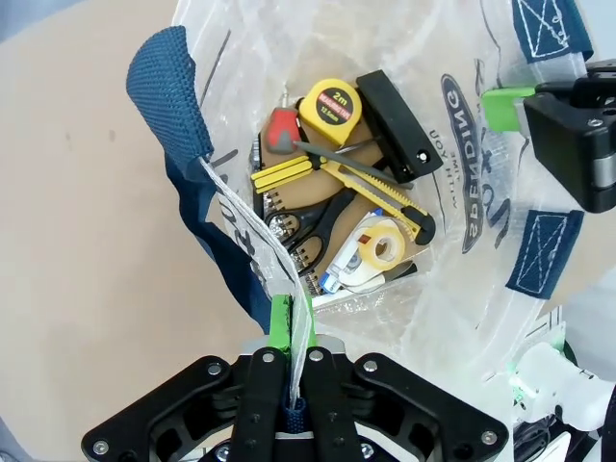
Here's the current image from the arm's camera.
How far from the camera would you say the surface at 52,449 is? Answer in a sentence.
It's roughly 35.9 centimetres from the lens.
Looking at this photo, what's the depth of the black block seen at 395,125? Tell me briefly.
Approximately 34.8 centimetres.
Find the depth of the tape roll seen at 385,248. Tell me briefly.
Looks like 40.4 centimetres.
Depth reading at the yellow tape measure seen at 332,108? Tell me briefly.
Close to 36.1 centimetres.
